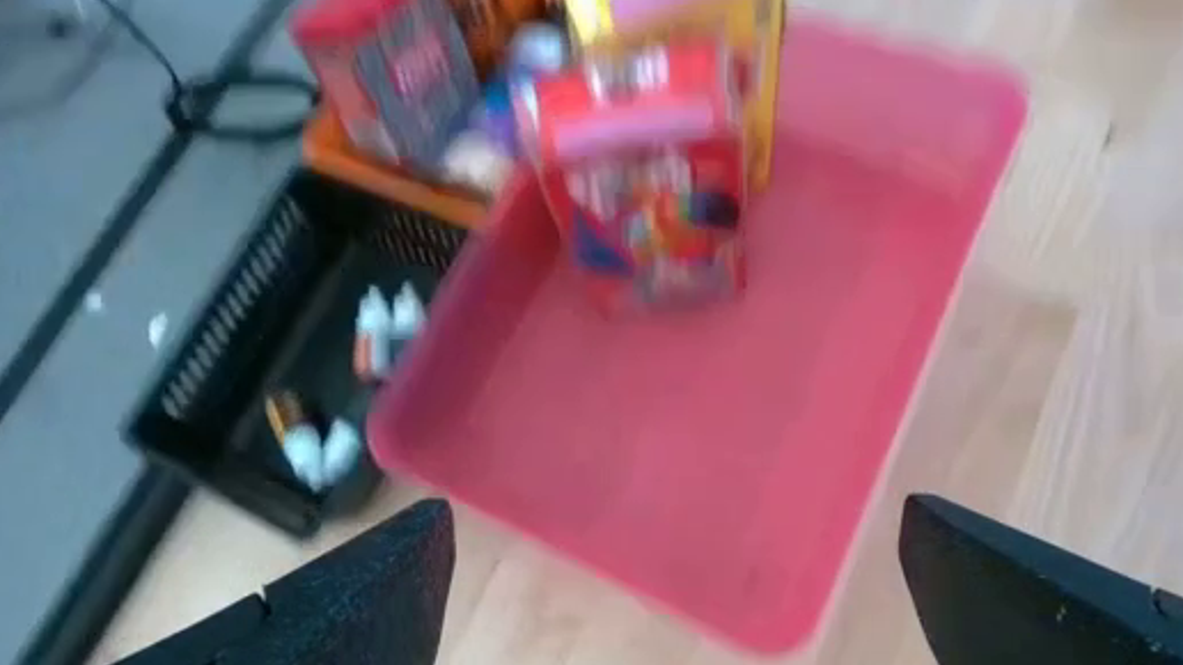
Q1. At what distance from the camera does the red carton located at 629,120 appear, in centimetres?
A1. 24.5 centimetres

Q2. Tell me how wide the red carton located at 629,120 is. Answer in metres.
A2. 0.071 metres

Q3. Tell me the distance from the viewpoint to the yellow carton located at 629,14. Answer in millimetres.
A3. 262 millimetres

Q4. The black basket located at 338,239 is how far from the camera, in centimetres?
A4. 38.8 centimetres

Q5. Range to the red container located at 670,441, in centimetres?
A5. 34.1 centimetres

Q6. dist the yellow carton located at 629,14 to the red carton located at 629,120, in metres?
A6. 0.047 metres

